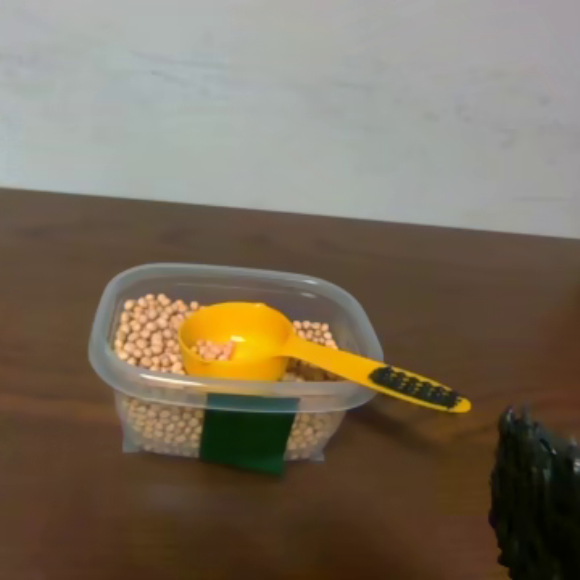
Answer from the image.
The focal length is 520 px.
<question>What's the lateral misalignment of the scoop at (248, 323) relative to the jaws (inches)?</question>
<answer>0.6 inches right</answer>
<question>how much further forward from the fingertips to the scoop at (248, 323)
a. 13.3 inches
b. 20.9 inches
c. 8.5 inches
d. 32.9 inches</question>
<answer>c.</answer>
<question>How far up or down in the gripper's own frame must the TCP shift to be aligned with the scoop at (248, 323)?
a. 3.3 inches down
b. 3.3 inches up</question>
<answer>a.</answer>
